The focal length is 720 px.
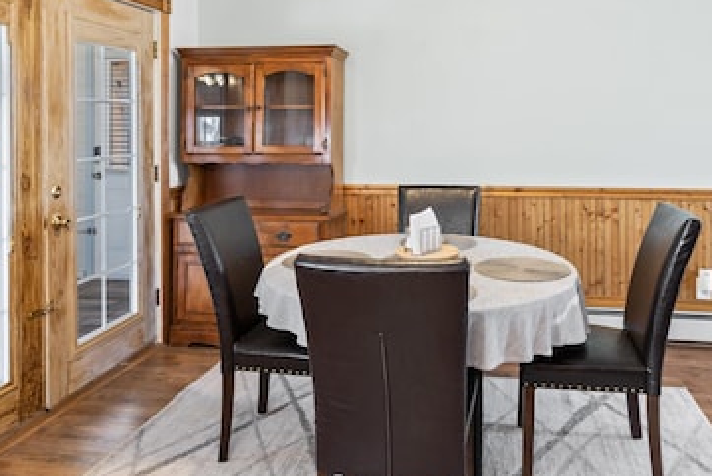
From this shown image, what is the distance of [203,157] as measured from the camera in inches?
169

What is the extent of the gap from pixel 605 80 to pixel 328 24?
1744 millimetres

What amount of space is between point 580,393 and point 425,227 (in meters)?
1.32

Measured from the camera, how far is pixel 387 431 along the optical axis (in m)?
1.91

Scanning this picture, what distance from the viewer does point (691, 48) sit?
4022mm

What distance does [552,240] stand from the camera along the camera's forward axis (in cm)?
430

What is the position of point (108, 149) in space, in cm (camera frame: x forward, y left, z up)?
(374, 127, 46)

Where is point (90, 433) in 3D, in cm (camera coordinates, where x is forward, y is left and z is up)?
(312, 110, -80)

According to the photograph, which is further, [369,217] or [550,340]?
[369,217]

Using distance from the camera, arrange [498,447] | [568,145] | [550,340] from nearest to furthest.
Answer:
[550,340], [498,447], [568,145]

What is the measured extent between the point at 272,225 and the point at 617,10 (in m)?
2.39

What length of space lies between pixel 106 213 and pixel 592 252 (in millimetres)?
2747

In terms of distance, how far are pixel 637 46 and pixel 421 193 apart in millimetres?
1636

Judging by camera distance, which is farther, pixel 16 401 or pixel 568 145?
pixel 568 145

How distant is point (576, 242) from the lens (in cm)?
427

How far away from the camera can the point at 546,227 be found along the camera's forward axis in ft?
14.1

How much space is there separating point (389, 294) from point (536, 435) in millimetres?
1540

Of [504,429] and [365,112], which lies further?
[365,112]

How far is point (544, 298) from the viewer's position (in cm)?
225

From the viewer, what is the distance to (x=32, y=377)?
3.22 m

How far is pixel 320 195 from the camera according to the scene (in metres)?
4.47

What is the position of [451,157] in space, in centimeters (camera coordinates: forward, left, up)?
(441, -59, 50)

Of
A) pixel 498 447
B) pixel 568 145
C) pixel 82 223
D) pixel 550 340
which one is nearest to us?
pixel 550 340
